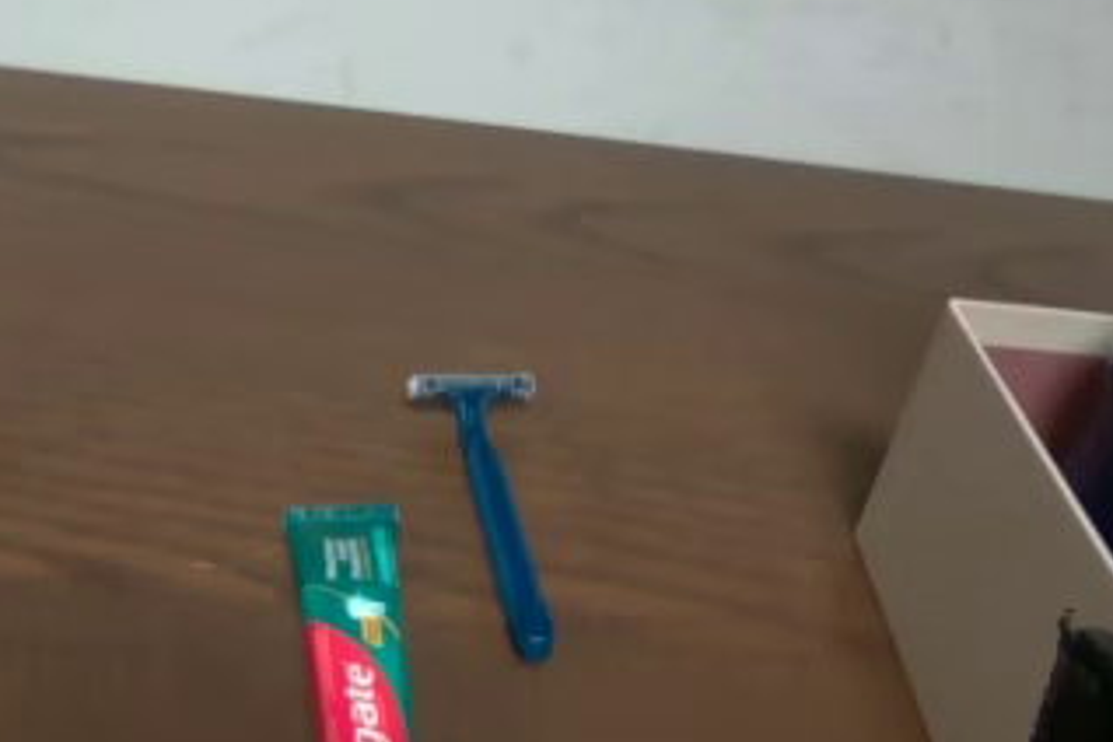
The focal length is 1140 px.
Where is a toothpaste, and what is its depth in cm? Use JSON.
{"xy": [341, 537], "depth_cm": 32.5}
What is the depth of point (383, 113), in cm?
61.9
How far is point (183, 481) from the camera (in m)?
0.356
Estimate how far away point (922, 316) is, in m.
0.501
